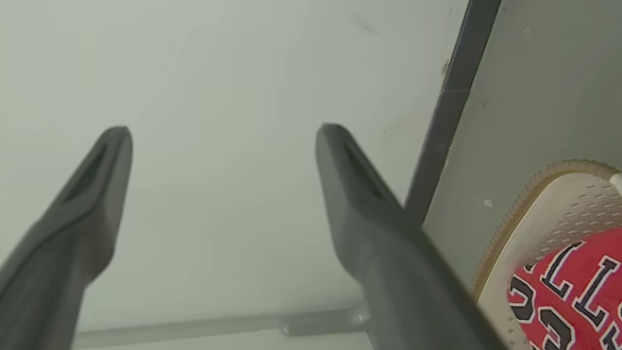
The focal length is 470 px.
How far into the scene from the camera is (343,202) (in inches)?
3.64

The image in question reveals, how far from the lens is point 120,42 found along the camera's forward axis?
0.517 meters

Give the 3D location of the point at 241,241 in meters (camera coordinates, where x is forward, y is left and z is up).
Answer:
(0.805, 0.117, -0.112)

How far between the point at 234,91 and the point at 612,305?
43.4 centimetres

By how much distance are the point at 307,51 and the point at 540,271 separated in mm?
346

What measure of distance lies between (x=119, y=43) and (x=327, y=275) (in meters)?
0.586

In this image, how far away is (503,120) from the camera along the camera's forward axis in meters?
0.696

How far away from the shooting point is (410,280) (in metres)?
0.079

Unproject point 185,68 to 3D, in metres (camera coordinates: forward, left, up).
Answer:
(0.569, 0.156, 0.136)

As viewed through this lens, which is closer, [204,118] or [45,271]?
[45,271]

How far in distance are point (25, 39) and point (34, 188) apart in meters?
0.232

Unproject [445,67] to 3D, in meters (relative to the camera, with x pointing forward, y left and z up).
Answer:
(0.710, -0.188, 0.156)

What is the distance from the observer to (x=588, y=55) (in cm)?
56.5

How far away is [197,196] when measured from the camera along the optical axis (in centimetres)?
71.3

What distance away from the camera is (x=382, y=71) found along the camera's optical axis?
2.221ft

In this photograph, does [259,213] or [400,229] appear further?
[259,213]

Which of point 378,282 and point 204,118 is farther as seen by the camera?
point 204,118

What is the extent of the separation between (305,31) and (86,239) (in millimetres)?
556

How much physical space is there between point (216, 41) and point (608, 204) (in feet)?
1.388

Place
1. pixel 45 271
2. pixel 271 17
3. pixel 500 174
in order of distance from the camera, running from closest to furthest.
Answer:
1. pixel 45 271
2. pixel 271 17
3. pixel 500 174

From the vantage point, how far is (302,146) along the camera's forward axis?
71.5cm

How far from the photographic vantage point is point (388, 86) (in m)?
0.698

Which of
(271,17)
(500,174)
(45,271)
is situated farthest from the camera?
(500,174)
